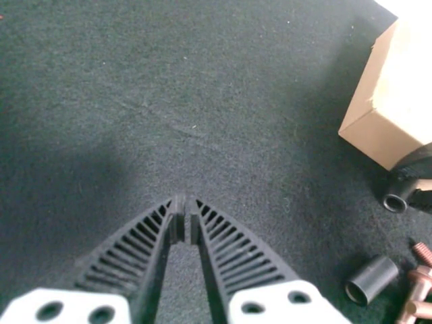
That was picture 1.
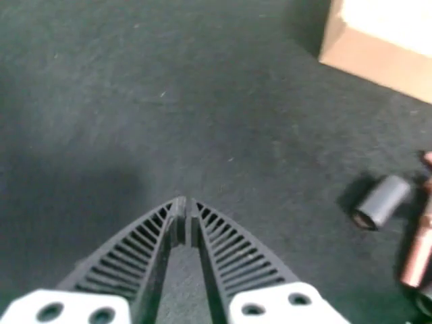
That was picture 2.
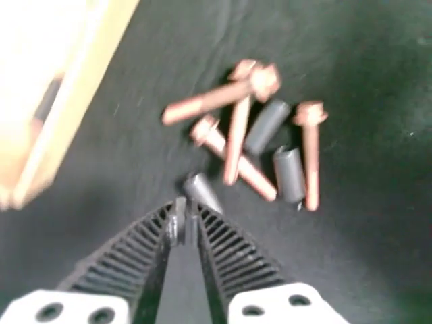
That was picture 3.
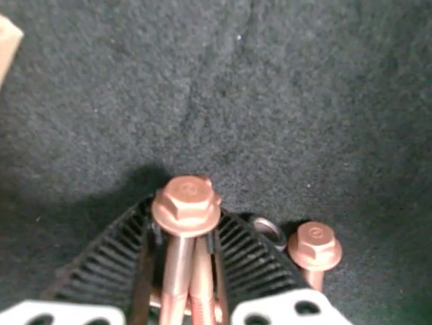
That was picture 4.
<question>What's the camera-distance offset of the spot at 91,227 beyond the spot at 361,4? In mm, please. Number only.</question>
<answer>31</answer>
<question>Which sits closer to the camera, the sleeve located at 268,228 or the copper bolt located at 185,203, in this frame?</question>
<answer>copper bolt</answer>
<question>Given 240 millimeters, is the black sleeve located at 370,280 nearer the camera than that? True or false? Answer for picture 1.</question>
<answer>True.</answer>
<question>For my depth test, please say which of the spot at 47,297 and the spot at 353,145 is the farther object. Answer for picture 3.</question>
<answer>spot at 353,145</answer>
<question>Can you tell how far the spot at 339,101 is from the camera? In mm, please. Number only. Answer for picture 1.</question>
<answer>251</answer>
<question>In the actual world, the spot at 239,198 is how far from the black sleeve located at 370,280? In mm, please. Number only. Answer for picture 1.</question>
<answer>92</answer>
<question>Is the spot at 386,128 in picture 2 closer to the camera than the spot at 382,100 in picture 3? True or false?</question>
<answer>False.</answer>
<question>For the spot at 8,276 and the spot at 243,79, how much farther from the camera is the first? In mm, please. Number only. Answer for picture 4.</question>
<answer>31</answer>
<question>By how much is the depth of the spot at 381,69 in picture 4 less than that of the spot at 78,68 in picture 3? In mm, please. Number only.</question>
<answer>46</answer>
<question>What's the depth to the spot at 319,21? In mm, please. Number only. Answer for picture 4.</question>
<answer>95</answer>
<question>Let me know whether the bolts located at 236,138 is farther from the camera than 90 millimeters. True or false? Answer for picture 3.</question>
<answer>True.</answer>
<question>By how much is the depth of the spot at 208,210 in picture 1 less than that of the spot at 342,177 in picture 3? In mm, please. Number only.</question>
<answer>79</answer>
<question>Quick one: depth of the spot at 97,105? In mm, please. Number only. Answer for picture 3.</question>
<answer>197</answer>
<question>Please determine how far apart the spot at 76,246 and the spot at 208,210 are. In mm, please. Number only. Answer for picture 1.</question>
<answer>81</answer>
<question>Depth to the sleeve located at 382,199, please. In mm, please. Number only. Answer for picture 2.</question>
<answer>177</answer>
